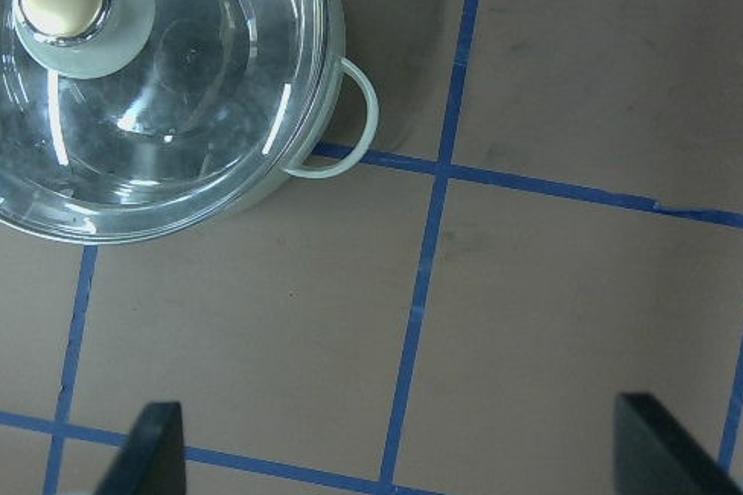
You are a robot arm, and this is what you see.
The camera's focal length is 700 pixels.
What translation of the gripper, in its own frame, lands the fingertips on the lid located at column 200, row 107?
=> 10.3 cm to the left, 6.0 cm up, 30.0 cm forward
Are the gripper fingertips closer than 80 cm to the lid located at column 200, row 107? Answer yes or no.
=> Yes
